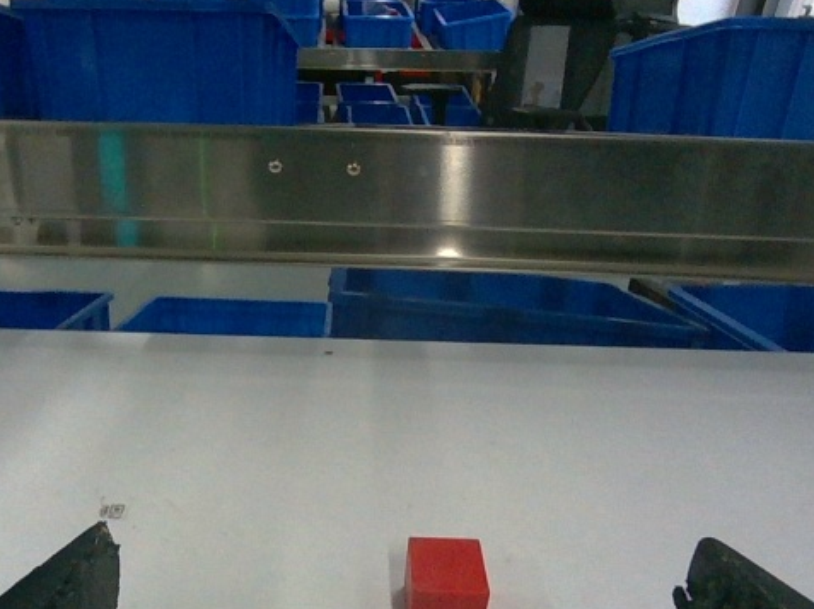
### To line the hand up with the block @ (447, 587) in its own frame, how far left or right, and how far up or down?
Shift 0.038 metres to the right and 0.161 metres down.

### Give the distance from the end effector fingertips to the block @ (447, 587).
Estimated at 0.225 metres.

